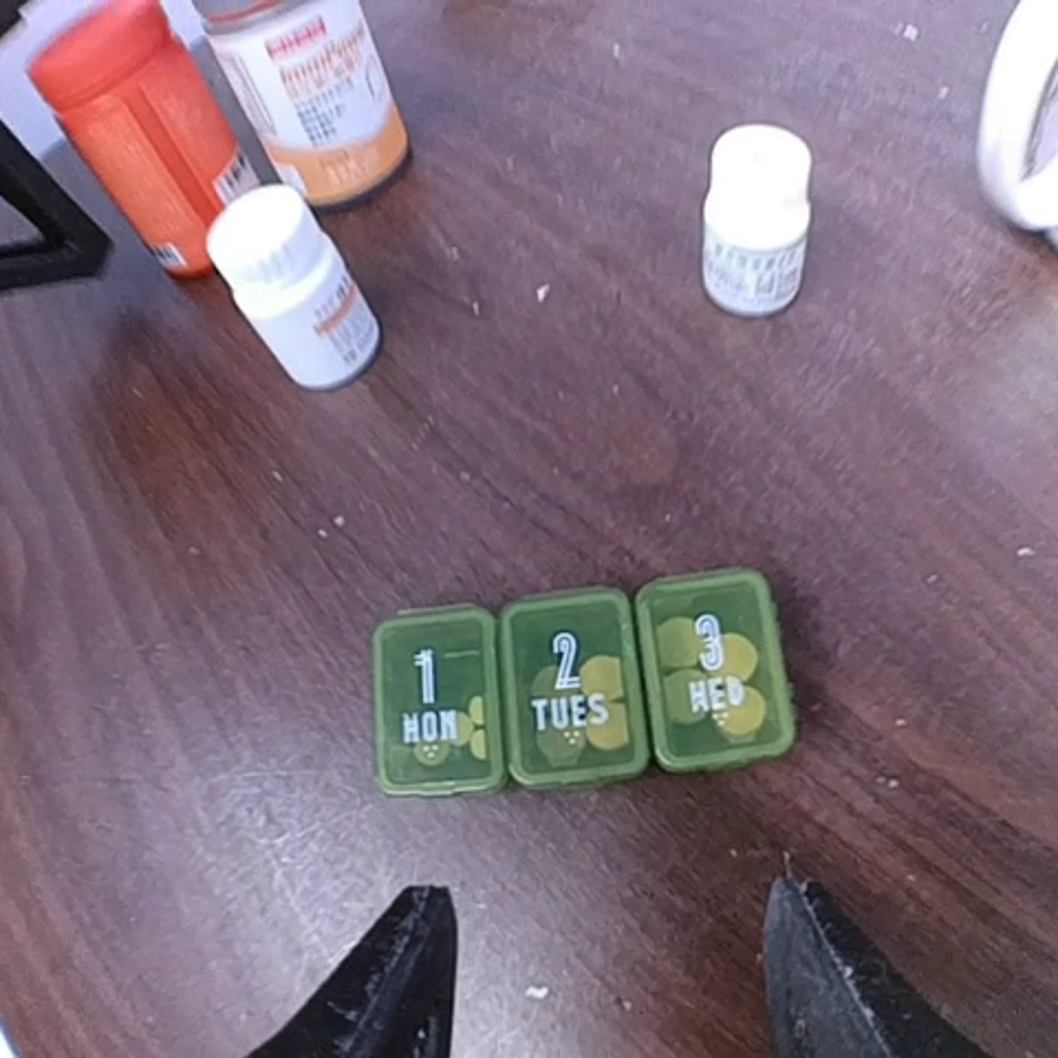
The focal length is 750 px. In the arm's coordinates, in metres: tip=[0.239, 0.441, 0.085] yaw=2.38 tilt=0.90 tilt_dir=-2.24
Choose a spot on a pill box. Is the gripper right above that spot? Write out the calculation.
Pill box: at (585, 688)
Going straight down, the gripper lands at: (646, 910)
Offset right in the picture ~ -0.009 m
Offset up in the picture ~ 0.045 m
Picture right, in the arm's axes = (cos(yaw), sin(yaw)) = (cos(2.38), sin(2.38)) = (-0.724, 0.690)
Picture up, in the arm's axes = (-sin(yaw), cos(yaw)) = (-0.690, -0.724)
Move = offset right * picture right + offset up * picture up = -0.009 * (-0.724, 0.690) + 0.045 * (-0.690, -0.724) = (-0.025, -0.039) m
New position = tip + move = (0.239, 0.441) + (-0.025, -0.039) = (0.214, 0.402) m
Distance to move = sqrt((-0.025)**2 + (-0.039)**2) = 0.046 m
Lined up (within 0.02 m)? 0.046 >= 0.02, so no
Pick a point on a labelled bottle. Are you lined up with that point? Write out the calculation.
Labelled bottle: at (309, 89)
Going straight down, the gripper lands at: (646, 910)
Offset right in the picture ~ -0.097 m
Offset up in the picture ~ 0.232 m
Picture right, in the arm's axes = (cos(yaw), sin(yaw)) = (cos(2.38), sin(2.38)) = (-0.724, 0.690)
Picture up, in the arm's axes = (-sin(yaw), cos(yaw)) = (-0.690, -0.724)
Move = offset right * picture right + offset up * picture up = -0.097 * (-0.724, 0.690) + 0.232 * (-0.690, -0.724) = (-0.090, -0.235) m
New position = tip + move = (0.239, 0.441) + (-0.090, -0.235) = (0.149, 0.206) m
Distance to move = sqrt((-0.090)**2 + (-0.235)**2) = 0.252 m
Lined up (within 0.02 m)? 0.252 >= 0.02, so no
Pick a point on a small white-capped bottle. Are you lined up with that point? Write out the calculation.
Small white-capped bottle: at (296, 283)
Going straight down, the gripper lands at: (646, 910)
Offset right in the picture ~ -0.085 m
Offset up in the picture ~ 0.150 m
Picture right, in the arm's axes = (cos(yaw), sin(yaw)) = (cos(2.38), sin(2.38)) = (-0.724, 0.690)
Picture up, in the arm's axes = (-sin(yaw), cos(yaw)) = (-0.690, -0.724)
Move = offset right * picture right + offset up * picture up = -0.085 * (-0.724, 0.690) + 0.150 * (-0.690, -0.724) = (-0.042, -0.167) m
New position = tip + move = (0.239, 0.441) + (-0.042, -0.167) = (0.197, 0.274) m
Distance to move = sqrt((-0.042)**2 + (-0.167)**2) = 0.172 m
Lined up (within 0.02 m)? 0.172 >= 0.02, so no
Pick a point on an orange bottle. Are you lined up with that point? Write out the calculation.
Orange bottle: at (142, 122)
Going straight down, the gripper lands at: (646, 910)
Offset right in the picture ~ -0.148 m
Offset up in the picture ~ 0.212 m
Picture right, in the arm's axes = (cos(yaw), sin(yaw)) = (cos(2.38), sin(2.38)) = (-0.724, 0.690)
Picture up, in the arm's axes = (-sin(yaw), cos(yaw)) = (-0.690, -0.724)
Move = offset right * picture right + offset up * picture up = -0.148 * (-0.724, 0.690) + 0.212 * (-0.690, -0.724) = (-0.039, -0.256) m
New position = tip + move = (0.239, 0.441) + (-0.039, -0.256) = (0.200, 0.185) m
Distance to move = sqrt((-0.039)**2 + (-0.256)**2) = 0.259 m
Lined up (within 0.02 m)? 0.259 >= 0.02, so no
